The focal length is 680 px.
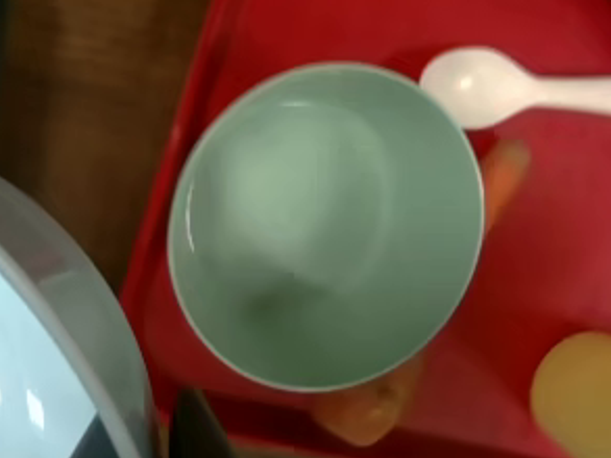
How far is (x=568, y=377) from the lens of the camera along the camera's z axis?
34.0 cm

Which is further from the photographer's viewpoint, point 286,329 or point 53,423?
point 286,329

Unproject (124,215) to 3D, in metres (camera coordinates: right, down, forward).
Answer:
(-0.072, -0.005, 0.264)

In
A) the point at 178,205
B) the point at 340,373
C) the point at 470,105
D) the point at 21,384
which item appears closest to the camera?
the point at 21,384

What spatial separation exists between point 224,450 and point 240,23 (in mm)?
215

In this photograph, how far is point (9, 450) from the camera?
0.370ft

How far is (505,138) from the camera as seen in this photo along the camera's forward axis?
0.316 meters

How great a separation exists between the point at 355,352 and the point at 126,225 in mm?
104

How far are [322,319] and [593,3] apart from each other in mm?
183

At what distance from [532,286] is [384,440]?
10.0cm

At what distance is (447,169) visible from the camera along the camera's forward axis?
27.3cm

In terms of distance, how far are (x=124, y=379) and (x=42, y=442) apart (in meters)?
0.042

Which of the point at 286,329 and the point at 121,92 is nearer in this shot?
the point at 121,92

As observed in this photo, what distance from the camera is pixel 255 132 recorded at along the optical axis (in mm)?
265

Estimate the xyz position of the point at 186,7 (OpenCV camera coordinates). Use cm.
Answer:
(-4.6, -8.6, 25.4)

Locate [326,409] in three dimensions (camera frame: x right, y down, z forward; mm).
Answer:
(7, 75, 296)

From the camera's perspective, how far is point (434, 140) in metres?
0.271

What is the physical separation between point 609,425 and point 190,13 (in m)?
0.238

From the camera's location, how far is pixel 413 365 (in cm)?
29.8

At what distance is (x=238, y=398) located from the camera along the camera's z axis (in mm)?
301

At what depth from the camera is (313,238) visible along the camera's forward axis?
288mm

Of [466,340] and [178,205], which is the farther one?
[466,340]

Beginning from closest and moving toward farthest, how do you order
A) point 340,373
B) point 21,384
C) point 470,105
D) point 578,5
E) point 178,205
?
point 21,384, point 178,205, point 340,373, point 470,105, point 578,5
